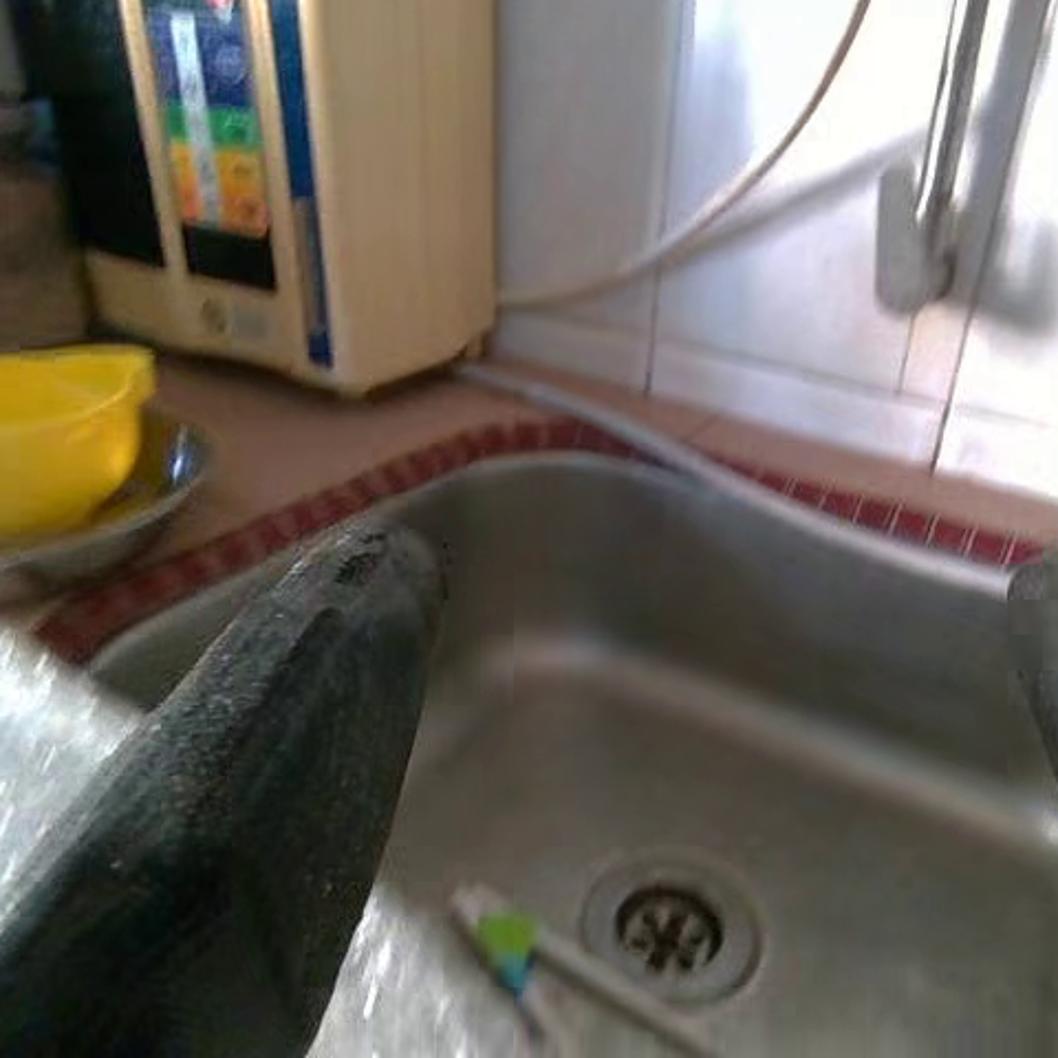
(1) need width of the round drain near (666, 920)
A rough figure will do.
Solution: 87 millimeters
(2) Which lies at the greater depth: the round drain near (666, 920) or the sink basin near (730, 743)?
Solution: the sink basin
